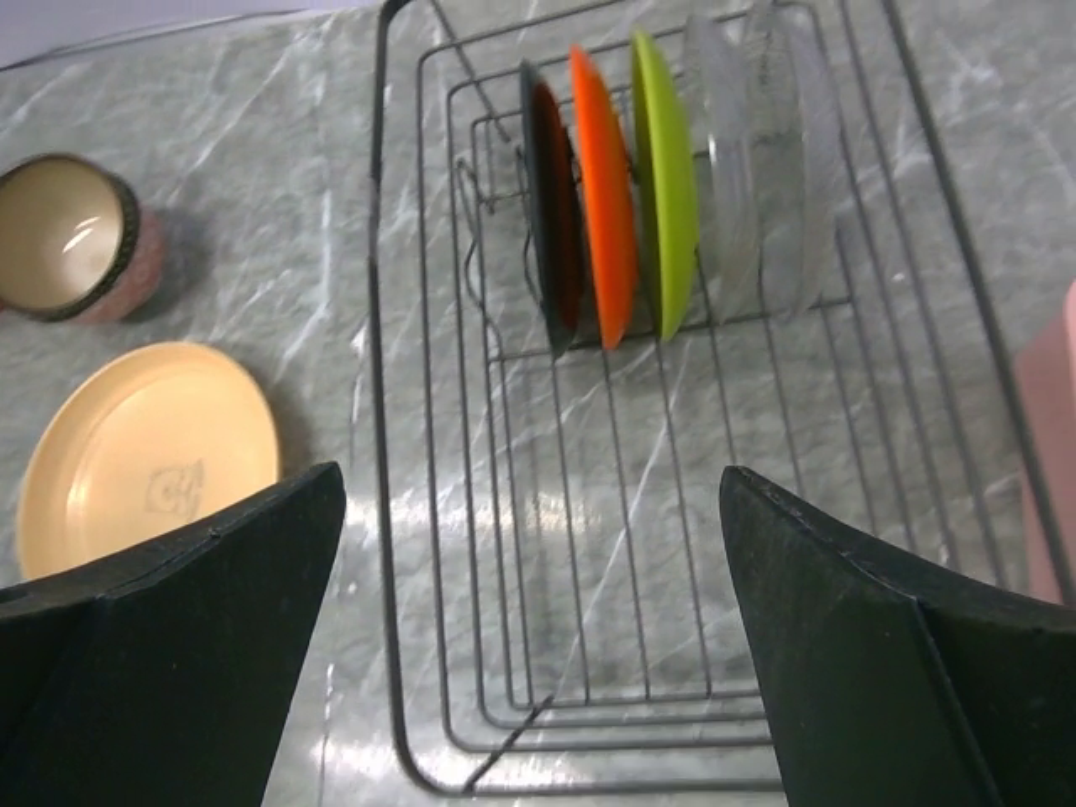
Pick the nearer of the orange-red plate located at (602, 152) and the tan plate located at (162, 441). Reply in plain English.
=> The orange-red plate, I think.
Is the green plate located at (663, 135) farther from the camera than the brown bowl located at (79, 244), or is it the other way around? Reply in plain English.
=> The brown bowl is further away.
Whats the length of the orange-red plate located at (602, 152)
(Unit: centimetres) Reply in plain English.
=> Around 12.5 cm long.
